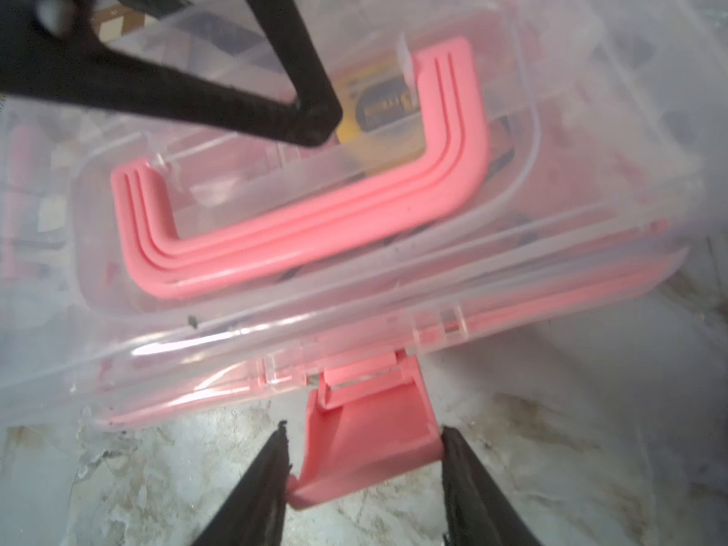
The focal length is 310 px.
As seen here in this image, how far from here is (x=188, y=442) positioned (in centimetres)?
21.2

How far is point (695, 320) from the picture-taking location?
0.172 meters

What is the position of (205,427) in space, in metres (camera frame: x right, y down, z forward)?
(-0.109, 0.099, 0.213)

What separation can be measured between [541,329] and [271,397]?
18.0cm

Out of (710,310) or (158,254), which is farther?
(710,310)

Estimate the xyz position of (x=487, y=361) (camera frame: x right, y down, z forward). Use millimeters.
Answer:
(76, 51, 187)

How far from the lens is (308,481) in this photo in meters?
0.071

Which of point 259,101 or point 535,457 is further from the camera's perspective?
point 535,457

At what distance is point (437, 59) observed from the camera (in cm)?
8.1

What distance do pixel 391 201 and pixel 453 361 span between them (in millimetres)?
139

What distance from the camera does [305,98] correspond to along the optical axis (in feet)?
0.245

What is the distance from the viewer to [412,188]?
79 millimetres

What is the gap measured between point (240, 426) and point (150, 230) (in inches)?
6.40

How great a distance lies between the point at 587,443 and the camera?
16.7 centimetres

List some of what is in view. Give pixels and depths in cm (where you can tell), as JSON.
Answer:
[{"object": "pink latch", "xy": [360, 463]}, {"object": "pink handle", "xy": [312, 235], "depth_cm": 8.8}]

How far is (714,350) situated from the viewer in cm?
16.6

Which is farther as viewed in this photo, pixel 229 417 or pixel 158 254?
pixel 229 417

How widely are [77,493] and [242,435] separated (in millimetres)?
131
